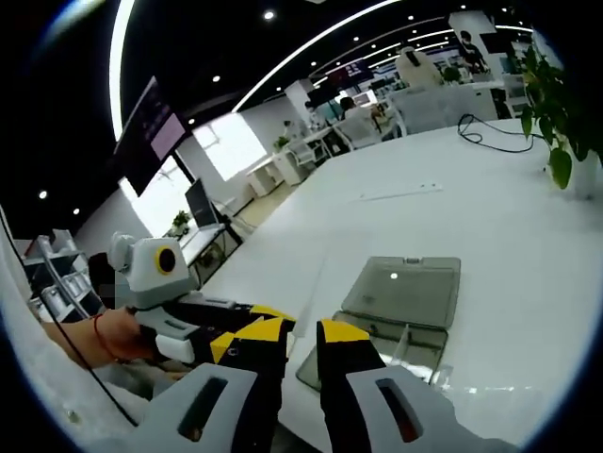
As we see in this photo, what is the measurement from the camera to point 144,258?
135 millimetres

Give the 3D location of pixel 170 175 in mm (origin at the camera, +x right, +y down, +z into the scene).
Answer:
(-3183, -1350, 3920)

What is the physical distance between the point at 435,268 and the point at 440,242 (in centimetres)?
8.4

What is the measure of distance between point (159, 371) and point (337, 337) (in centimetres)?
87.8

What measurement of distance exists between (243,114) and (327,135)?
317.6cm

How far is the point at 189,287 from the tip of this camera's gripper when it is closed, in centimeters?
14.1

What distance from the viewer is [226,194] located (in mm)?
4908

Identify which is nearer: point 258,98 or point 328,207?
point 328,207

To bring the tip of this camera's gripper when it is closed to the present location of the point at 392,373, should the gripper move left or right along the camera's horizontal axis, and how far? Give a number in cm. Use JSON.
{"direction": "right", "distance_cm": 2.8}

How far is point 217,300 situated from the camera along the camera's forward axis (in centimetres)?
19.2

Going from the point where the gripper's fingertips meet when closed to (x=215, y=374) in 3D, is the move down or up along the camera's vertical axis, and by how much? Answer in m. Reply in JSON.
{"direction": "up", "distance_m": 0.018}

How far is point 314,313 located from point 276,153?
431.3 centimetres

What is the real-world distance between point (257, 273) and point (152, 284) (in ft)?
1.438

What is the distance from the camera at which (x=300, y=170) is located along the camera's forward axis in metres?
3.877

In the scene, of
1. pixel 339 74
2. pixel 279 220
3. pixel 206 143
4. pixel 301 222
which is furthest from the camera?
pixel 206 143

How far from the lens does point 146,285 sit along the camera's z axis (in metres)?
0.130

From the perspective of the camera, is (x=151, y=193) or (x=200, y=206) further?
(x=151, y=193)

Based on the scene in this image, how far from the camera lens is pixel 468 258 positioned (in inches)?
9.38

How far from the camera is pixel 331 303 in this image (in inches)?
13.47

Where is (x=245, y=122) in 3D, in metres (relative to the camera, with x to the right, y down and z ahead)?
(-1.691, -3.249, 5.166)

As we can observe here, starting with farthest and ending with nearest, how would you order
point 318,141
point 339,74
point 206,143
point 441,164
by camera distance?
point 206,143 → point 318,141 → point 339,74 → point 441,164

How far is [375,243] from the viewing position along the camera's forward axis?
0.406m

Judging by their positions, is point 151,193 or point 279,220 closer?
point 279,220

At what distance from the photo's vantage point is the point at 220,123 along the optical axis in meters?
4.742

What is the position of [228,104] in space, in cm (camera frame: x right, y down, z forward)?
(-209.2, -360.1, 457.1)

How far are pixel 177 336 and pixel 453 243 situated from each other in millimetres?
398

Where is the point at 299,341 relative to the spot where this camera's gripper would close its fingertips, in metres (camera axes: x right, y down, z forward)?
(-0.009, 0.127, 0.181)
